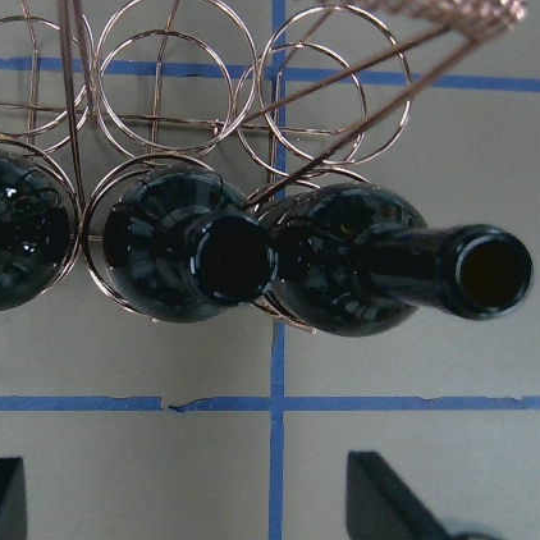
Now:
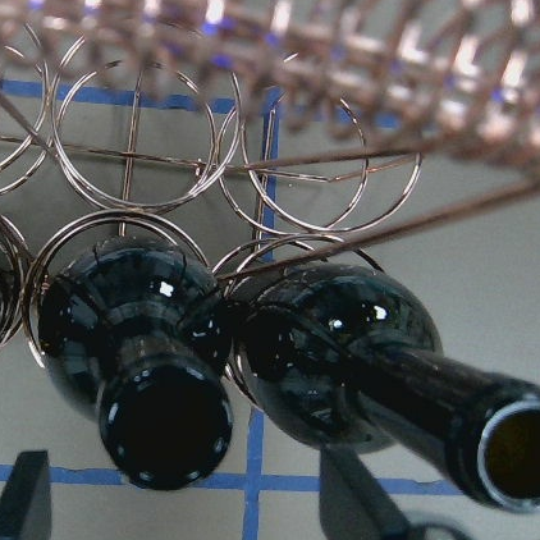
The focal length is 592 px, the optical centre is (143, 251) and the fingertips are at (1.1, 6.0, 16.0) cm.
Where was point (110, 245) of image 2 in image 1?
[159, 174]
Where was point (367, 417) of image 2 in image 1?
[378, 290]
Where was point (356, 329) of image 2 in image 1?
[361, 226]
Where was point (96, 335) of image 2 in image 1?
[156, 240]
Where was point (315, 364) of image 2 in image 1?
[330, 259]
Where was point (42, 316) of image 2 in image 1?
[106, 237]
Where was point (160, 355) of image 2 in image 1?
[219, 213]
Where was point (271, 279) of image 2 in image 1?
[287, 206]
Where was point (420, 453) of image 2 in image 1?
[419, 300]
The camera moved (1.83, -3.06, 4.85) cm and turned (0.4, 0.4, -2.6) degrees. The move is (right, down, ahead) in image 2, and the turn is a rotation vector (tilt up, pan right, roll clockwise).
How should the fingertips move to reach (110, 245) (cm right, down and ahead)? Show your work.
Same point in image 1: (159, 174)
Lens distortion: small
Corrected for the turn = (159, 174) rotated by (-0.4, -0.4, 2.6) degrees = (158, 179)
Disparity in y = 179 - 245 = -66 px
Pixels from centre = 179 - 251 = -72 px
Depth = (focal length × move down - pixels from centre × move ahead) / disparity = (592 × (-3.06) - (-72) × 4.85) / (-66) = (-1811.52 - (-349.2)) / (-66) = -1462.32 / (-66) = 22.2 cm
Right of the camera = (x - centre x) × depth / focal length = (110 - 143) × 22.2 / 592 = -1.2 cm
Down from the camera = (y - centre y) × depth / focal length = (245 - 251) × 22.2 / 592 = -0.2 cm
From the fingertips = (right, down, depth) - fingertips = (-1.2, -0.2, 22.2) - (1.1, 6.0, 16.0) = (-2.3, -6.2, 6.2) cm
Between the fingers? no
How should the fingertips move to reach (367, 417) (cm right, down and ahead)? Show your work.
Same point in image 1: (378, 290)
Lens distortion: small
Corrected for the turn = (378, 290) rotated by (-0.4, -0.4, 2.6) degrees = (371, 305)
Disparity in y = 305 - 417 = -112 px
Pixels from centre = 305 - 251 = 54 px
Depth = (focal length × move down - pixels from centre × move ahead) / disparity = (592 × (-3.06) - 54 × 4.85) / (-112) = (-1811.52 - 261.9) / (-112) = -2073.42 / (-112) = 18.5 cm
Right of the camera = (x - centre x) × depth / focal length = (367 - 143) × 18.5 / 592 = 7.0 cm
Down from the camera = (y - centre y) × depth / focal length = (417 - 251) × 18.5 / 592 = 5.2 cm
From the fingertips = (right, down, depth) - fingertips = (7.0, 5.2, 18.5) - (1.1, 6.0, 16.0) = (5.9, -0.8, 2.5) cm
Between the fingers? no
